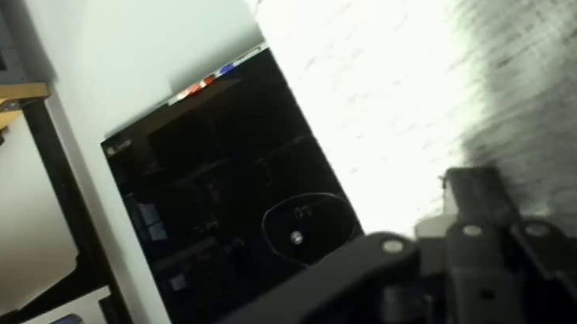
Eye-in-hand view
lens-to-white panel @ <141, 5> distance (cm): 171.6
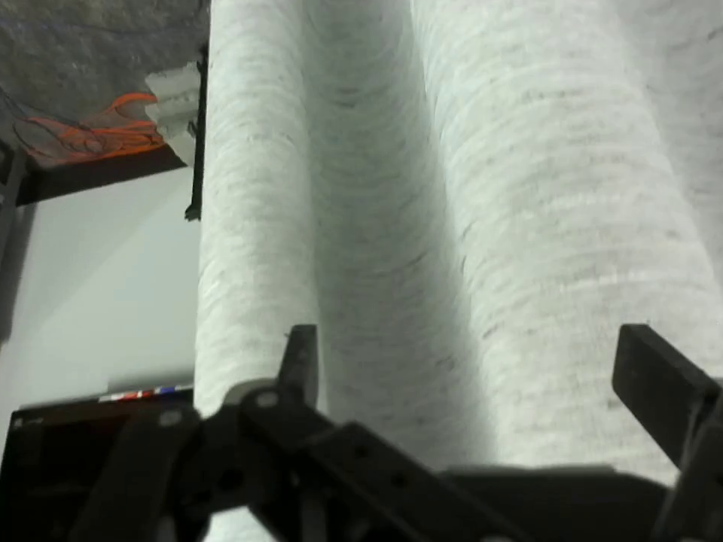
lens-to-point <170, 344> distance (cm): 172.7
